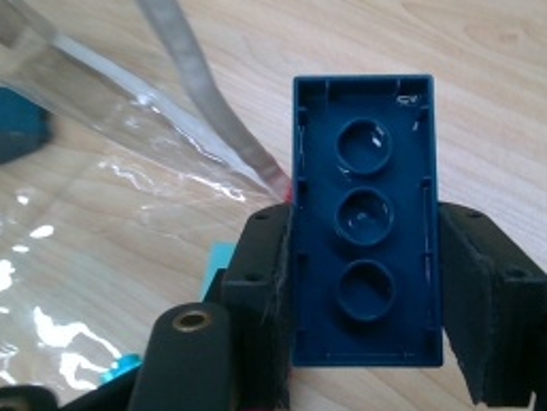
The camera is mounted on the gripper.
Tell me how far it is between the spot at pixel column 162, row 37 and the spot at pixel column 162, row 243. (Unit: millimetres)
123
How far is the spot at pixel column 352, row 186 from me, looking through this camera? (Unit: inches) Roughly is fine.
4
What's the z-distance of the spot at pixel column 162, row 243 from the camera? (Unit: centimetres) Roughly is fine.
23
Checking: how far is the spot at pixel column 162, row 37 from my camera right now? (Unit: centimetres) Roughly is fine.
13
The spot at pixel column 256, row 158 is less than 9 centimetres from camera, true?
No.
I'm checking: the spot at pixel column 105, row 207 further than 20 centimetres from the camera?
Yes.
